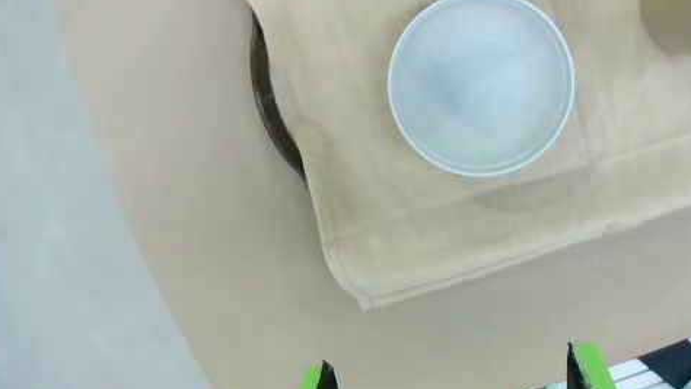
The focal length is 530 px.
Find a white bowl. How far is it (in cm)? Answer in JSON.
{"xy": [481, 82], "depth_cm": 34.2}
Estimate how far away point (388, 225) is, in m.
0.381
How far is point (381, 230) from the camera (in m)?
0.382
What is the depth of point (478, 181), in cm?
37.4
